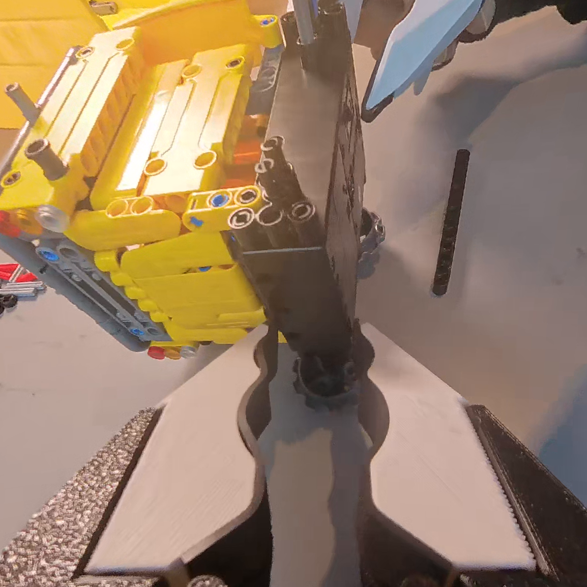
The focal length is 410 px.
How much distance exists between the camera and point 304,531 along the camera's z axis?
0.152 m

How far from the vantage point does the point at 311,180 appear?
0.392ft

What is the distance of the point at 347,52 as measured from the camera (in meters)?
0.150

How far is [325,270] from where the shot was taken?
11.5cm

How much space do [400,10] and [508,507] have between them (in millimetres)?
259

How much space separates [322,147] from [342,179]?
1.3 centimetres

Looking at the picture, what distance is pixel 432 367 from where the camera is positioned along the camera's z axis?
0.185 metres

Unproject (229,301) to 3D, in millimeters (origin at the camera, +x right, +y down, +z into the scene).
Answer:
(-21, 4, 145)

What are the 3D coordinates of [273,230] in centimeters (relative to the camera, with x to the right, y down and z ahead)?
(-0.4, -1.5, 10.8)

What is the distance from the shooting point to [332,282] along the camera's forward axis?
11.8cm

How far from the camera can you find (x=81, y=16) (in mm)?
274

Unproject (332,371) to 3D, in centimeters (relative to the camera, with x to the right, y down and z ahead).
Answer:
(1.6, 3.1, 15.7)

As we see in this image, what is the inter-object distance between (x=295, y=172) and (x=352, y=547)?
0.443 ft

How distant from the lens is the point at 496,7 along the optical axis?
19.5 cm

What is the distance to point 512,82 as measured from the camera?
301 millimetres

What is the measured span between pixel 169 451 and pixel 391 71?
0.534 ft
